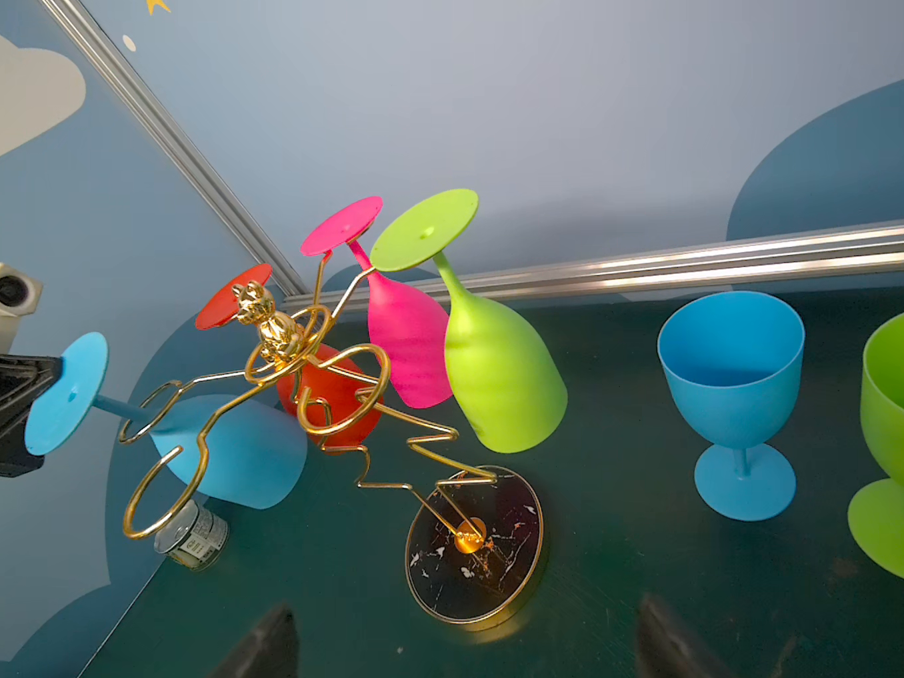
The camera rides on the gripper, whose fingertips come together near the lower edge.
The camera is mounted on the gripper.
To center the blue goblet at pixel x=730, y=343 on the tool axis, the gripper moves 21.0 cm to the right and 5.0 cm down.
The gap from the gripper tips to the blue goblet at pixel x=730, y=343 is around 32.8 cm.
